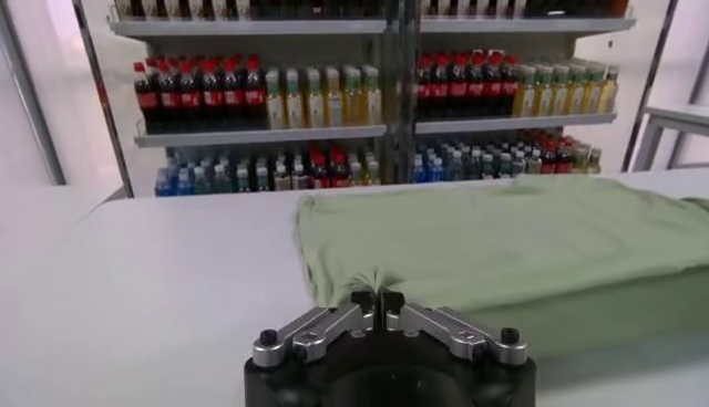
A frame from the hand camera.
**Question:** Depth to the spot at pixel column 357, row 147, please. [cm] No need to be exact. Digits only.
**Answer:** 161

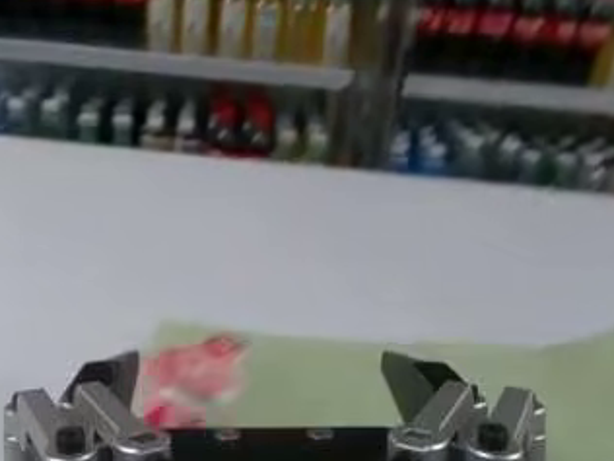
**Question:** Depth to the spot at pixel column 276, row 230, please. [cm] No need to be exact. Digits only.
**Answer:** 45

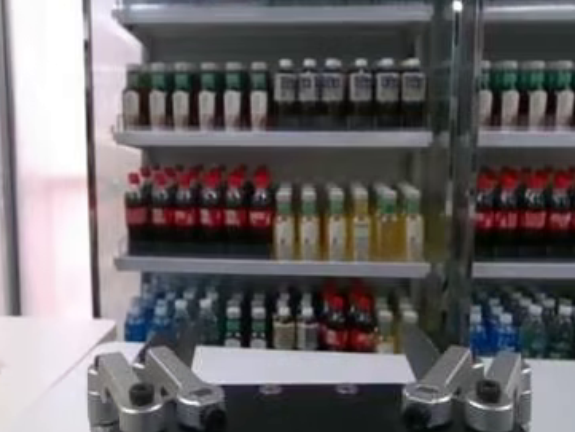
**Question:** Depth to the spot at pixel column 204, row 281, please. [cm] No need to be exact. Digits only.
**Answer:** 173

